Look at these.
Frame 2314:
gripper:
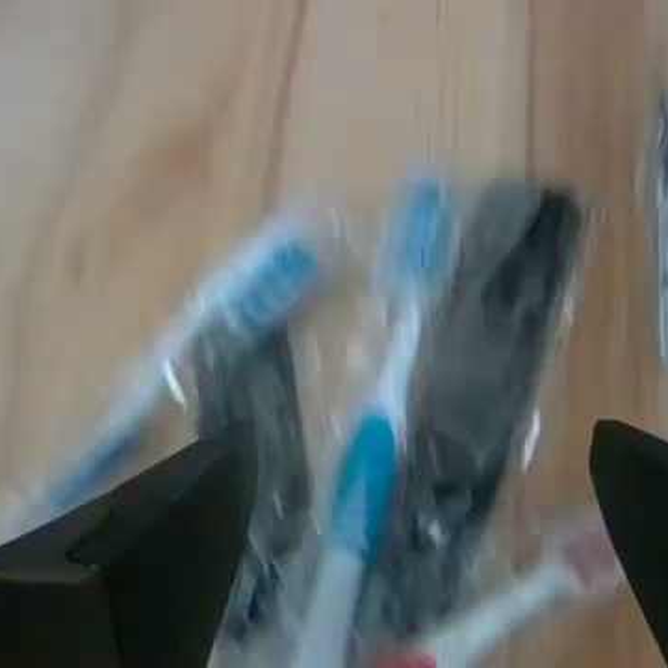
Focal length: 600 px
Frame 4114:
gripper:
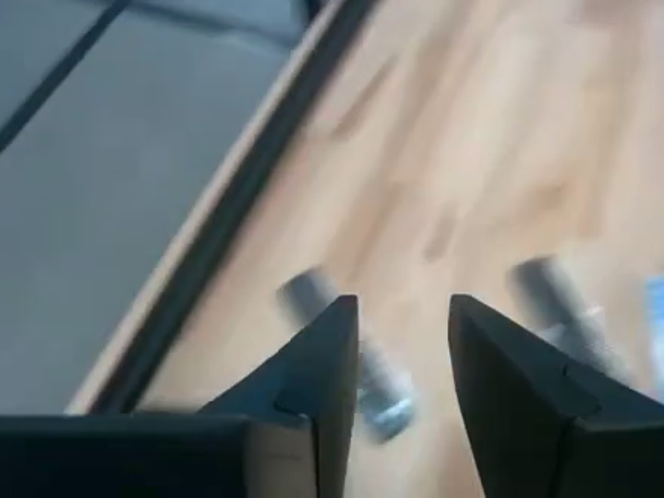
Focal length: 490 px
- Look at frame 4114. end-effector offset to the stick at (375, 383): left by 4 mm, then down by 148 mm, then forward by 170 mm
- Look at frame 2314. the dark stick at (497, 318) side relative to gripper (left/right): right
